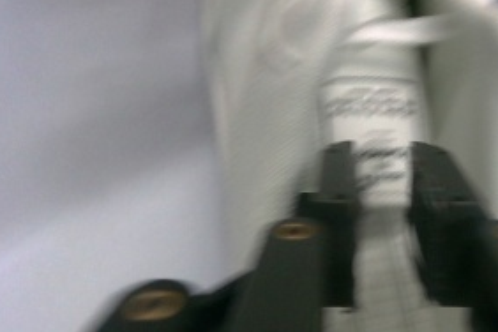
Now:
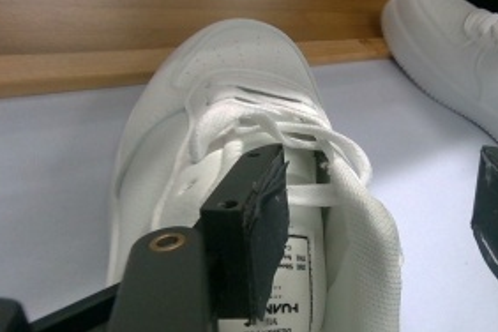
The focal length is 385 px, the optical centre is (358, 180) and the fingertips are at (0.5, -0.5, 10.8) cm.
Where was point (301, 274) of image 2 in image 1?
[408, 120]
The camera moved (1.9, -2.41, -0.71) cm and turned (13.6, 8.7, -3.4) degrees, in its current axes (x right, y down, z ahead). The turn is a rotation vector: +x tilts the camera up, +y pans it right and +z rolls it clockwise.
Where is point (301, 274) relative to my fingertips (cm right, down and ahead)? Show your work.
Match in image 1: (408, 120)
Lens distortion: small
Corrected for the turn = (408, 120) rotated by (-13.6, -8.7, 3.4) degrees = (350, 213)
Disparity in y = 213 - 274 = -61 px
Pixels from centre = 213 - 180 = 33 px
Depth = (focal length * move down - pixels from centre * move ahead) / disparity = (385 * (-2.41) - 33 * (-0.71)) / (-61) = (-927.85 - (-23.43)) / (-61) = -904.42 / (-61) = 14.8 cm
Right of the camera = (x - centre x) * depth / focal length = (301 - 358) * 14.8 / 385 = -2.2 cm
Down from the camera = (y - centre y) * depth / focal length = (274 - 180) * 14.8 / 385 = 3.6 cm
From the fingertips = (right, down, depth) - fingertips = (-2.2, 3.6, 14.8) - (0.5, -0.5, 10.8) = (-2.7, 4.1, 4.0) cm
Between the fingers? no
